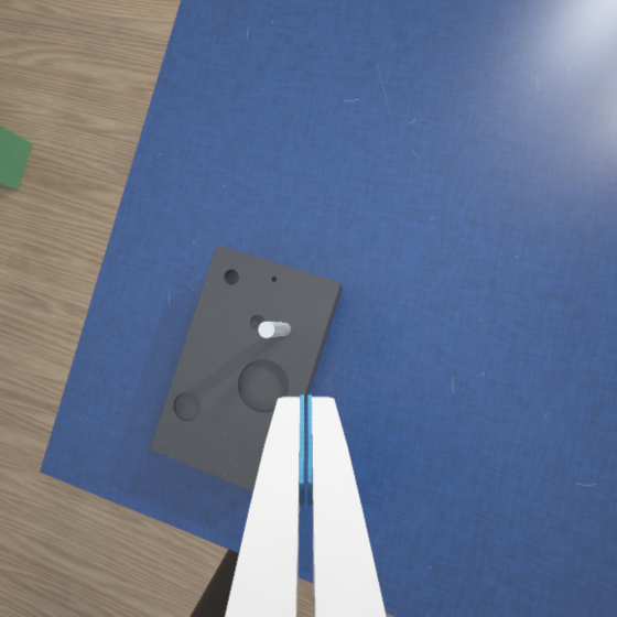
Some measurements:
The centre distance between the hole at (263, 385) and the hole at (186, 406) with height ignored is 6 centimeters.
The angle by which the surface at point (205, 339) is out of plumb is 90°.
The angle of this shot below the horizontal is 82°.
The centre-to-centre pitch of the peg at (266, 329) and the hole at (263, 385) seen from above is 4 centimeters.
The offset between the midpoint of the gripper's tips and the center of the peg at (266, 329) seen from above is 4 centimeters.
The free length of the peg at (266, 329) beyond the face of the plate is 5 centimeters.
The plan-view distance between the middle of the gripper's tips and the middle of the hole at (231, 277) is 10 centimeters.
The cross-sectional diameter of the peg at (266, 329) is 1 centimeter.
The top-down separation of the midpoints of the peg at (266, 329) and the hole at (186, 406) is 9 centimeters.
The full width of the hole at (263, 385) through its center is 4 centimeters.
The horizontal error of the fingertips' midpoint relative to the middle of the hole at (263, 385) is 5 centimeters.
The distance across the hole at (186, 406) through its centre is 2 centimeters.
